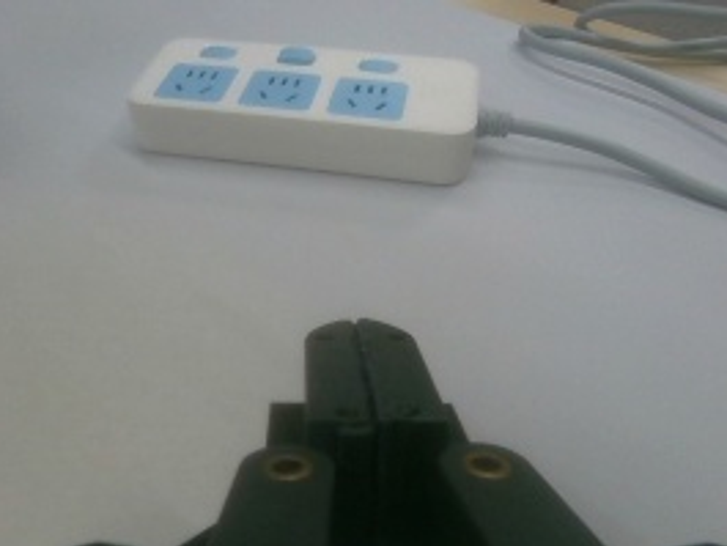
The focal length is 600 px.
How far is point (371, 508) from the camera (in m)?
0.080
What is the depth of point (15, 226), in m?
0.271
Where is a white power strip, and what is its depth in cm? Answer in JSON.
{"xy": [286, 105], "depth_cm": 27.7}
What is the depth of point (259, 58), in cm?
30.7
